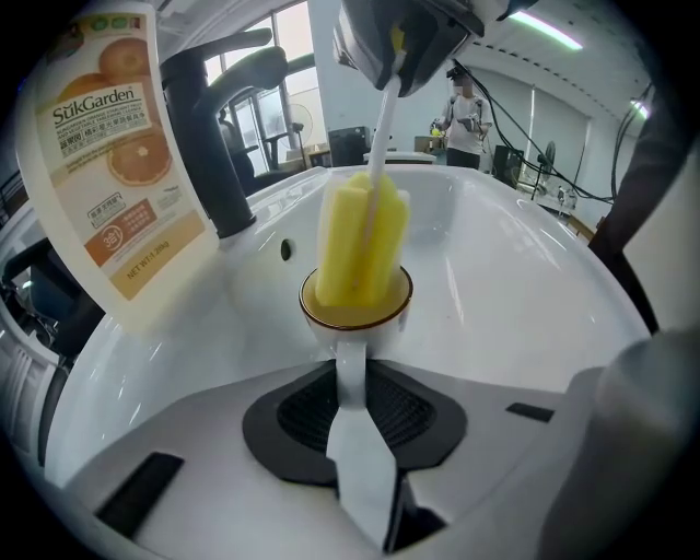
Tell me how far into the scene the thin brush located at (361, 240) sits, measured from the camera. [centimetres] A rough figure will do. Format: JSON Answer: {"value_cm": 9}
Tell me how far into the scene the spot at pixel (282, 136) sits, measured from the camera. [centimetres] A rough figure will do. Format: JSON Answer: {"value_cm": 106}
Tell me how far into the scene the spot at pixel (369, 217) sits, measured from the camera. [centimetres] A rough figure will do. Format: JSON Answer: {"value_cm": 9}
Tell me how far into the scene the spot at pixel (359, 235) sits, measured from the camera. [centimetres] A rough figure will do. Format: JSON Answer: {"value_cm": 9}
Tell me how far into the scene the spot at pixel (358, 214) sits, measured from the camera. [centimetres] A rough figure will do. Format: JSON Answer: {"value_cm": 9}
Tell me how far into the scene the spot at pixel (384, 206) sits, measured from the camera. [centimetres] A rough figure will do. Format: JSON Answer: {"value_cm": 9}
